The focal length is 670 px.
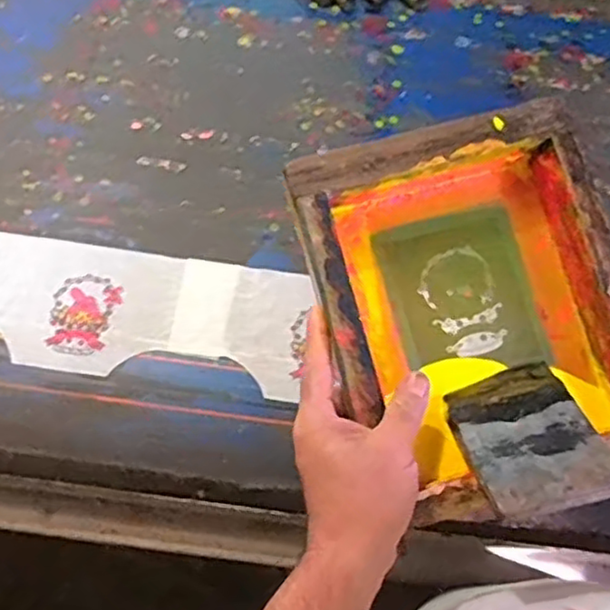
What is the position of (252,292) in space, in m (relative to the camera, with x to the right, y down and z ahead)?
(-0.053, -0.012, 0.681)

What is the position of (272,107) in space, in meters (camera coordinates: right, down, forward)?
(-0.039, -0.233, 0.822)

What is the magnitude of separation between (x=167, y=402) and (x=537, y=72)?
62.5 cm

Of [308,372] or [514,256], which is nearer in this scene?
[308,372]

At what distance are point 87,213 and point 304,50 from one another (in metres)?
0.349

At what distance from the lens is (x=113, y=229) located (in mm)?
717

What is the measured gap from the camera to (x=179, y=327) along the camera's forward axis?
0.662 metres

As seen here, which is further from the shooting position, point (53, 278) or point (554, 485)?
point (53, 278)

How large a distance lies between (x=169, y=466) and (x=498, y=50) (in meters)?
0.667

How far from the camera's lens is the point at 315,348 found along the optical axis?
0.474 meters

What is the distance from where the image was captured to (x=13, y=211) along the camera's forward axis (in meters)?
0.725

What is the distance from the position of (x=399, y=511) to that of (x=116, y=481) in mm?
293

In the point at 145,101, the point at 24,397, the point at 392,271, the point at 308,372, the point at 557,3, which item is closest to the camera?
the point at 308,372

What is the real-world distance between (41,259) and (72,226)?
0.050 metres

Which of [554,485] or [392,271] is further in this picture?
[392,271]

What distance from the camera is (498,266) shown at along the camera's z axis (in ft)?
1.732

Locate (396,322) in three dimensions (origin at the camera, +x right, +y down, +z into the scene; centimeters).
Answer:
(7.0, 1.4, 51.3)

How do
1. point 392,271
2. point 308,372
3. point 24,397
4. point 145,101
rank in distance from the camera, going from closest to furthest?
point 308,372, point 392,271, point 24,397, point 145,101

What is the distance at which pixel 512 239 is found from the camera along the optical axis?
0.531 meters

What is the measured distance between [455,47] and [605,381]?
54.8 centimetres

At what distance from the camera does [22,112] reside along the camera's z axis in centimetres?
79.4

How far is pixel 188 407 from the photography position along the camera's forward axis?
0.626 m

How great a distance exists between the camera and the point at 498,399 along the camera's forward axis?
477 millimetres
